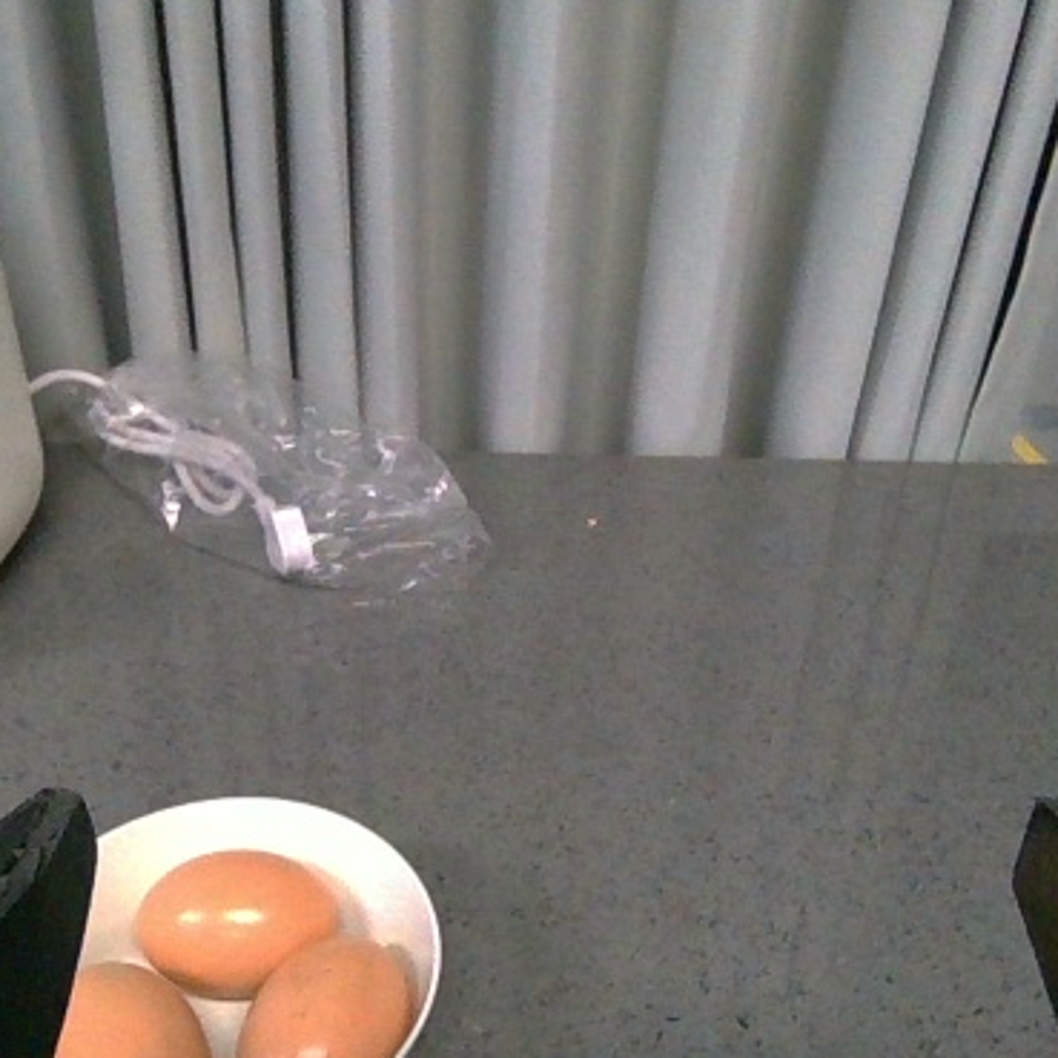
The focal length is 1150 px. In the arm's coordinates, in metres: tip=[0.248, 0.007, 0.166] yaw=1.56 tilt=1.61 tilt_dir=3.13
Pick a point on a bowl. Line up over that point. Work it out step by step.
Bowl: at (227, 1016)
Where the gripper would land: below the image
Gap right in the image ≈ -0.073 m
Gap up in the image ≈ 0.149 m
Image right, in the arm's axes = (cos(yaw), sin(yaw)) = (cos(1.56), sin(1.56)) = (0.011, 1.000)
Image up, in the arm's axes = (-sin(yaw), cos(yaw)) = (-1.000, 0.011)
Move = gap right × image right + gap up × image up = -0.073 × (0.011, 1.000) + 0.149 × (-1.000, 0.011) = (-0.150, -0.071) m
New position = tip + move = (0.248, 0.007) + (-0.150, -0.071) = (0.098, -0.064) m
Distance to move = √((-0.150)² + (-0.071)²) = 0.166 m
Lined up before moving (within 0.02 m)? 0.166 ≥ 0.02, so no
